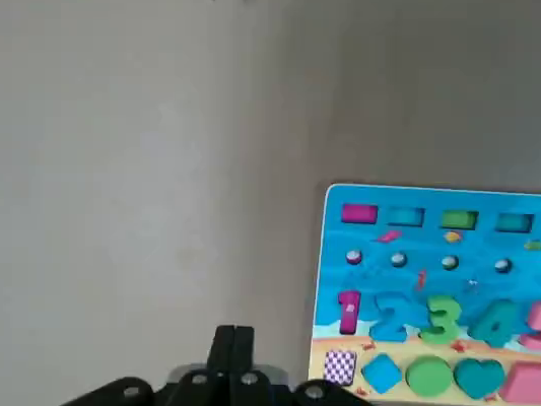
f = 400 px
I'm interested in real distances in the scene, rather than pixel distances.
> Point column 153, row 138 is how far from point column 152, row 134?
Estimated: 0.3 cm.
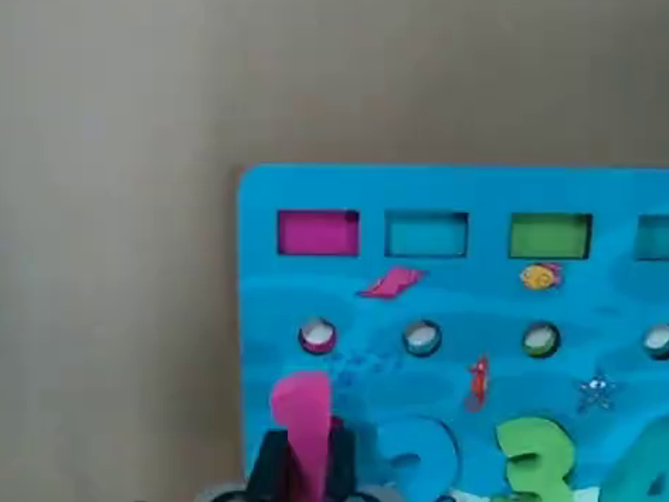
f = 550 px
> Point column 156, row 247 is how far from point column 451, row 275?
Estimated: 9.2 cm.
